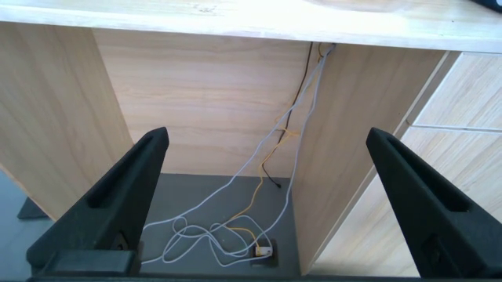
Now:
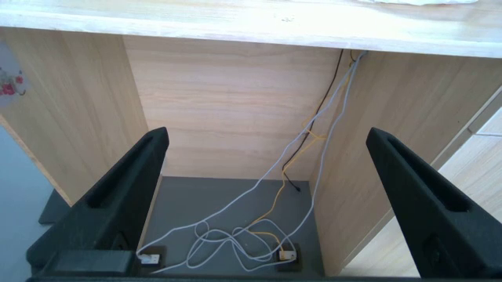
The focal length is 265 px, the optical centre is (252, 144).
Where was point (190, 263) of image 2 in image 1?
[165, 258]
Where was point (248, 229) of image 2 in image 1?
[225, 225]
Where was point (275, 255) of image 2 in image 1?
[251, 251]
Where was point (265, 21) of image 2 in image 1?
[182, 11]
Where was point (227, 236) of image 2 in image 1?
[204, 231]
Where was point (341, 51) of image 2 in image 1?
[310, 46]
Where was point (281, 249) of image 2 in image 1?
[256, 245]
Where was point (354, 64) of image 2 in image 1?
[322, 60]
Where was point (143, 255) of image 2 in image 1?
hidden
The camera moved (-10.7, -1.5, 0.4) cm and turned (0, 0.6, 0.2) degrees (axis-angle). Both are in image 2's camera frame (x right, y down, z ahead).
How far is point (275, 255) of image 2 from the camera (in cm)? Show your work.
Match in image 1: (251, 251)
Lens distortion: small
With the camera's turn undone = (251, 251) rotated by (0, -0.6, -0.2) degrees = (249, 251)
Shift in x = 249 - 275 = -26 px
Pixels from centre = 249 - 252 = -3 px
Depth = (focal length · move right - pixels from centre · move ahead) / shift = (265 · (-10.7) - (-3) · 0.4) / (-26) = (-2835.5 - (-1.2)) / (-26) = -2834.3 / (-26) = 109.0 cm
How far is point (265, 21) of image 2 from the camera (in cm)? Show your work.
Match in image 1: (182, 11)
Lens distortion: small
With the camera's turn undone = (182, 11) rotated by (0, -0.6, -0.2) degrees = (179, 11)
Shift in x = 179 - 265 = -86 px
Pixels from centre = 179 - 252 = -73 px
Depth = (focal length · move right - pixels from centre · move ahead) / shift = (265 · (-10.7) - (-73) · 0.4) / (-86) = (-2835.5 - (-29.2)) / (-86) = -2806.3 / (-86) = 32.6 cm
